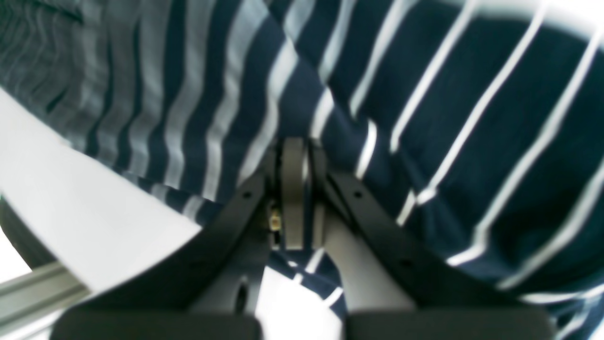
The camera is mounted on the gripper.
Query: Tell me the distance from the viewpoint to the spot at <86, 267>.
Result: Around 21.0 cm
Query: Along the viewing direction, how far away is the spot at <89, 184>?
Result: Around 20.1 cm
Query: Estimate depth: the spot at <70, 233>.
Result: Around 21.2 cm
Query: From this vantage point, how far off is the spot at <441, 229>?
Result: Around 12.4 cm
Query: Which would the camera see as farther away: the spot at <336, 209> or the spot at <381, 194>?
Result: The spot at <381, 194>
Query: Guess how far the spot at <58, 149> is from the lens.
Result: Around 20.6 cm
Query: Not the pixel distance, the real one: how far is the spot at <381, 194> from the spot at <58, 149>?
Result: Around 24.9 cm
